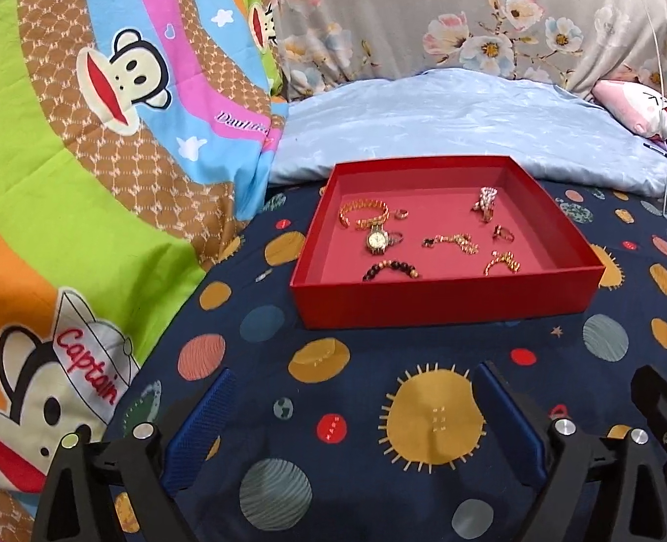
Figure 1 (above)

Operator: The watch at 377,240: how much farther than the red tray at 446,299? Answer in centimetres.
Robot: 10.2
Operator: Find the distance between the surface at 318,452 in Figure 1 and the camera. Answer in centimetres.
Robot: 16.3
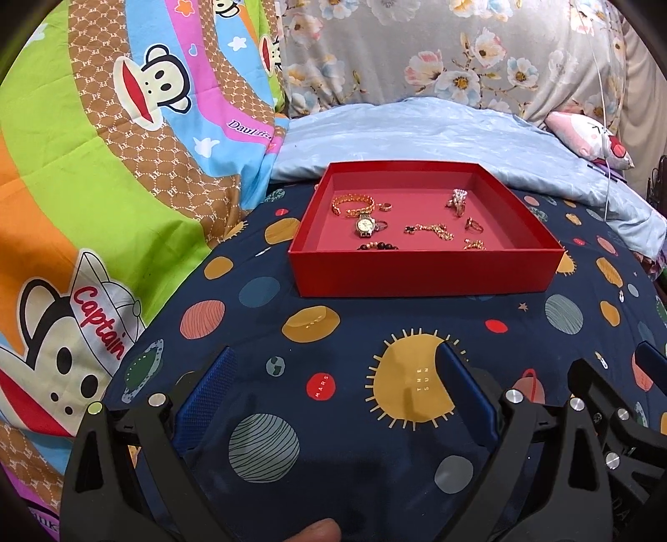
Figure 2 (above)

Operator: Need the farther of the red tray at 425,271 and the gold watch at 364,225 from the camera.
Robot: gold watch
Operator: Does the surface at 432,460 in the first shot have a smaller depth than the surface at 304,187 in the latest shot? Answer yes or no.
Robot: yes
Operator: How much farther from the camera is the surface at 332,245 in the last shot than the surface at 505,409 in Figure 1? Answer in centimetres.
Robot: 20.2
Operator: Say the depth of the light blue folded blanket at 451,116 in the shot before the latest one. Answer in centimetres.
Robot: 57.0
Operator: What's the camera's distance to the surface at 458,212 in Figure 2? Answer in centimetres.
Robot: 30.6
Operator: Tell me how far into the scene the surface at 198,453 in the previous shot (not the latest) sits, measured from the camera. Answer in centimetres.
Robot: 7.5
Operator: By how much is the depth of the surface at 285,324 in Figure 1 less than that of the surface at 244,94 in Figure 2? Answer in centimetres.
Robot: 29.4
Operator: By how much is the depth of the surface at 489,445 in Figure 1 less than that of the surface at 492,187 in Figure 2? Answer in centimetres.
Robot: 15.2
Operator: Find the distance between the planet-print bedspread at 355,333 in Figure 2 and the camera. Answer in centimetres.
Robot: 18.5
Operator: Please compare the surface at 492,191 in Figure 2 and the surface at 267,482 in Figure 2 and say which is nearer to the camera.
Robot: surface at 267,482 in Figure 2
